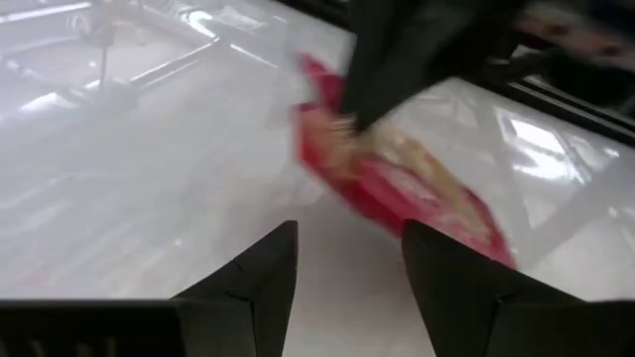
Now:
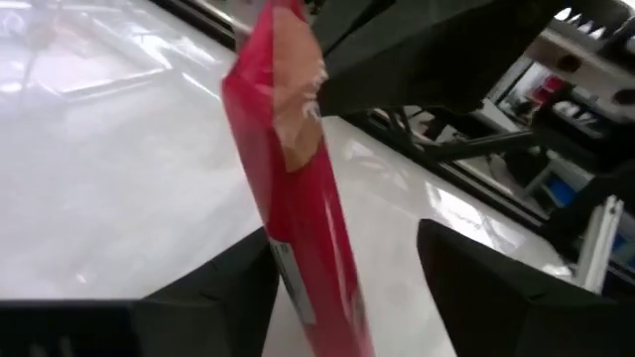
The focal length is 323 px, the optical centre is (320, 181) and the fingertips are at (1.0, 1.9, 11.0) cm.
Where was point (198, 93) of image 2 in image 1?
[248, 61]
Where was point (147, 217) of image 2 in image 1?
[223, 175]
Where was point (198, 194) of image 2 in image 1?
[265, 152]
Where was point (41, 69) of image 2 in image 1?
[110, 64]
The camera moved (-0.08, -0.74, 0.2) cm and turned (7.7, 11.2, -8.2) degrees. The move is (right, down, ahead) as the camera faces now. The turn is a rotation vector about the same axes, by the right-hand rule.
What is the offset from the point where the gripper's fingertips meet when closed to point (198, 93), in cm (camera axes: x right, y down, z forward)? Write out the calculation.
Match in image 1: (248, 61)
Lens distortion: small
With the camera's turn undone = (248, 61) rotated by (-7.7, -11.2, 8.2) degrees = (198, 89)
Disparity in y = 89 − 93 = -4 px, too small to triangulate
Depth by eye ≈ 31.9 cm
Right of the camera = (x − centre x) × depth / focal length = (198 − 320) × 31.9 / 323 = -12.0 cm
Down from the camera = (y − centre y) × depth / focal length = (93 − 181) × 31.9 / 323 = -8.7 cm
From the fingertips = (right, down, depth) − fingertips = (-12.0, -8.7, 31.9) − (1.0, 1.9, 11.0) = (-13.0, -10.6, 20.9) cm
If I closed now, would that point be between the fingertips? no
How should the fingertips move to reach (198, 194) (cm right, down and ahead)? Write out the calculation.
Match in image 1: (265, 152)
Lens distortion: small
With the camera's turn undone = (265, 152) rotated by (-7.7, -11.2, 8.2) degrees = (199, 183)
Disparity in y = 183 − 194 = -11 px
Pixels from centre = 183 − 181 = 2 px
Depth = (focal length × move down − pixels from centre × move ahead) / disparity = (323 × (-0.74) − 2 × 0.2) / (-11) = (-239.02 − 0.4) / (-11) = -239.42 / (-11) = 21.8 cm
Right of the camera = (x − centre x) × depth / focal length = (198 − 320) × 21.8 / 323 = -8.2 cm
Down from the camera = (y − centre y) × depth / focal length = (194 − 181) × 21.8 / 323 = 0.9 cm
From the fingertips = (right, down, depth) − fingertips = (-8.2, 0.9, 21.8) − (1.0, 1.9, 11.0) = (-9.2, -1.0, 10.8) cm
If I closed now, would that point be between the fingertips? no
